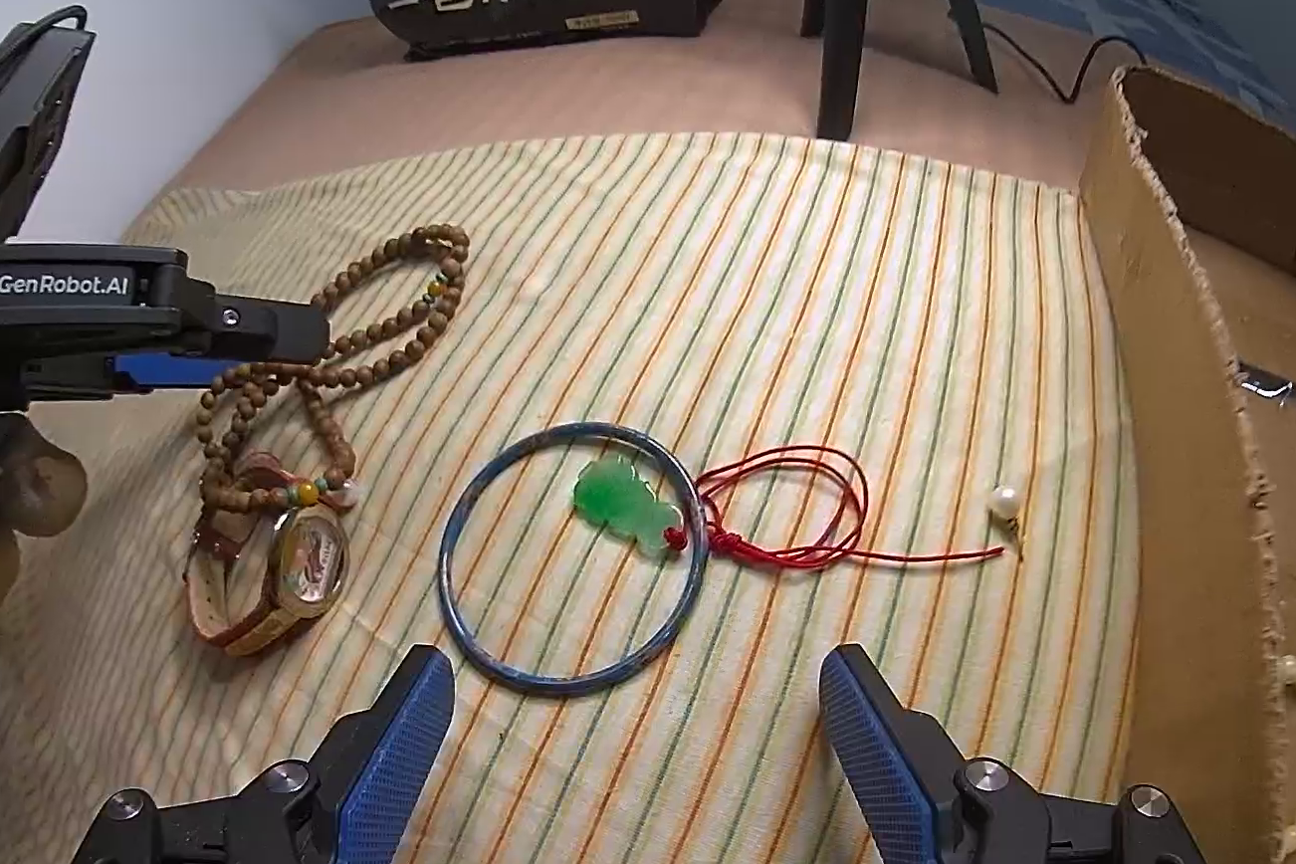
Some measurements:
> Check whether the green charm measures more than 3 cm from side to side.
nope
